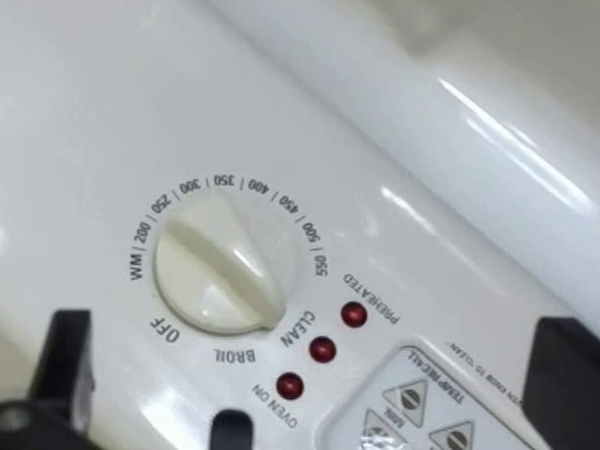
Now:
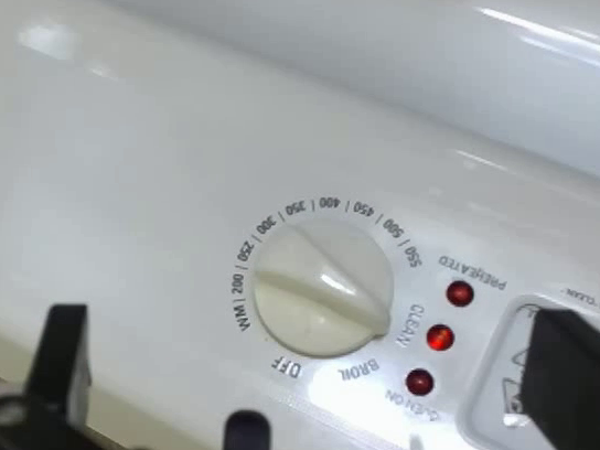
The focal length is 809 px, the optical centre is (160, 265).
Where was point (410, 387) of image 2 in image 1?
[279, 388]
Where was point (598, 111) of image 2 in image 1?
[508, 210]
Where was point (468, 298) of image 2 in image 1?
[360, 321]
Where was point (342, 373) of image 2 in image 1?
[218, 353]
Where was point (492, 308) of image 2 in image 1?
[379, 338]
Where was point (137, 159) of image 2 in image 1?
[81, 77]
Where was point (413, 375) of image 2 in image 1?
[285, 377]
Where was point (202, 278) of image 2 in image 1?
[108, 215]
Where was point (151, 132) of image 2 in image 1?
[105, 57]
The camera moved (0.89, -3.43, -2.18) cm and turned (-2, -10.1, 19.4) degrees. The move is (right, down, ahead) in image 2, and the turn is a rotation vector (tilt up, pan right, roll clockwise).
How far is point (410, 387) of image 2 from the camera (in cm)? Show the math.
In image 1: (279, 388)
Lens distortion: small
Corrected for the turn = (279, 388) rotated by (2, 10.1, -19.4) degrees = (458, 292)
Disparity in y = 292 − 387 = -95 px
Pixels from centre = 292 − 265 = 27 px
Depth = (focal length × move down − pixels from centre × move ahead) / disparity = (809 × (-3.43) − 27 × (-2.18)) / (-95) = (-2774.87 − (-58.86)) / (-95) = -2716.01 / (-95) = 28.6 cm
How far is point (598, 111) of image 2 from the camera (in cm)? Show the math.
In image 1: (508, 210)
Lens distortion: small
Corrected for the turn = (508, 210) rotated by (2, 10.1, -19.4) degrees = (644, 26)
Disparity in y = 26 − 111 = -85 px
Pixels from centre = 26 − 265 = -239 px
Depth = (focal length × move down − pixels from centre × move ahead) / disparity = (809 × (-3.43) − (-239) × (-2.18)) / (-85) = (-2774.87 − 521.02) / (-85) = -3295.89 / (-85) = 38.8 cm
